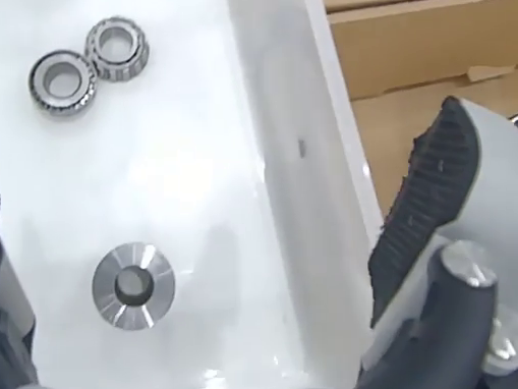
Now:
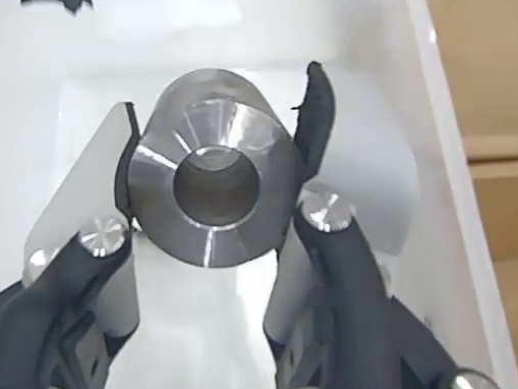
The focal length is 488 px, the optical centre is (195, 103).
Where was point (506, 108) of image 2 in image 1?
out of view
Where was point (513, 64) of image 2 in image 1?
out of view
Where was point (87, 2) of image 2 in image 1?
out of view
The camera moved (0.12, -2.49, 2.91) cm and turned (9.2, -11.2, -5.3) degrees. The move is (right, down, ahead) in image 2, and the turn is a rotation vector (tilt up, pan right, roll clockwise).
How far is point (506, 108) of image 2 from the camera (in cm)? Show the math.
Same point in image 1: out of view, so can't triangulate
Depth by eye ~ 27.3 cm
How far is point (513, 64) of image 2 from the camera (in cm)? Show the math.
Same point in image 1: out of view, so can't triangulate
Depth by eye ~ 28.4 cm
